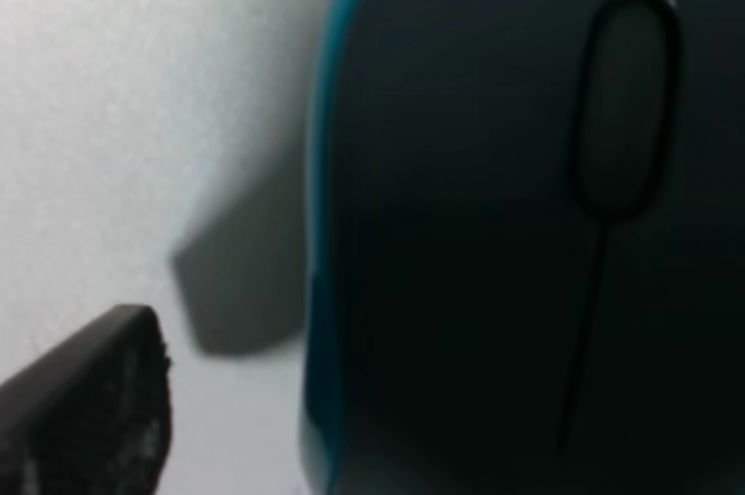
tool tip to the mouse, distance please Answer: about 45 millimeters
